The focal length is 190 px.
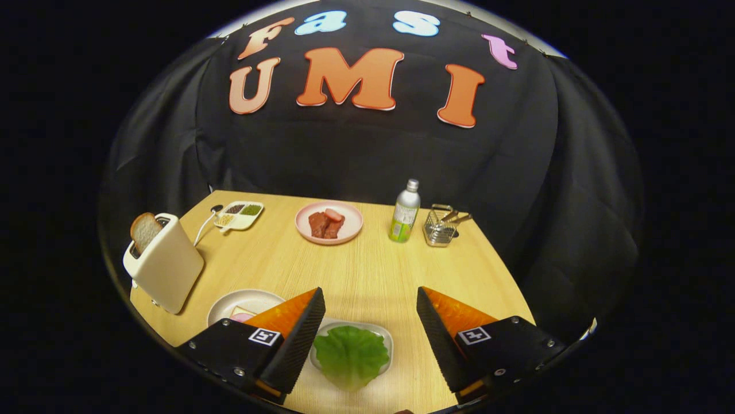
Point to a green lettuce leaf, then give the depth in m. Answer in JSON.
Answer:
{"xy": [350, 353], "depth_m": 0.219}

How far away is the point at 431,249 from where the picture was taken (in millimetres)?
487

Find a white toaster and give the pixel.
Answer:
(165, 264)

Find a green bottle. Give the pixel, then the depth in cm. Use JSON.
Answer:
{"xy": [405, 211], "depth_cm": 45.4}

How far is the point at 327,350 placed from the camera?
0.219 m

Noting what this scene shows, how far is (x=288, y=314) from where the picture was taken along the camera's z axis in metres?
0.095

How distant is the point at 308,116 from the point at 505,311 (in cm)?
89.2

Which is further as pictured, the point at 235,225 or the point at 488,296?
the point at 235,225

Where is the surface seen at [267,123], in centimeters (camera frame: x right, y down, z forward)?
(-42.6, -42.2, 59.6)

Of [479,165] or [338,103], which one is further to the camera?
[479,165]

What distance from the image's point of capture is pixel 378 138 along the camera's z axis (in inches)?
23.83

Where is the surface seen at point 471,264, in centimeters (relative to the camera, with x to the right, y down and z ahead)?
(26.1, 15.3, 43.6)

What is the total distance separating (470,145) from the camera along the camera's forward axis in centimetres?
57.2

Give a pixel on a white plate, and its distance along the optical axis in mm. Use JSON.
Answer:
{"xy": [240, 302], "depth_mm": 257}

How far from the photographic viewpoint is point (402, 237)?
49.1 cm

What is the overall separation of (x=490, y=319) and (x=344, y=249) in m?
0.409

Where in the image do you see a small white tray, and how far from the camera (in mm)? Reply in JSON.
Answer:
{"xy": [387, 337], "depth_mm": 250}

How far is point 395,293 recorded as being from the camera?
35.0 centimetres

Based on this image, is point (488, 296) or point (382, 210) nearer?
point (488, 296)

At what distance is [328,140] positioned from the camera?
2.047 feet

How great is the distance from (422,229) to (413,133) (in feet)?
1.217

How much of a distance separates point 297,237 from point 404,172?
1.475 feet

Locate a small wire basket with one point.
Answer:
(440, 227)
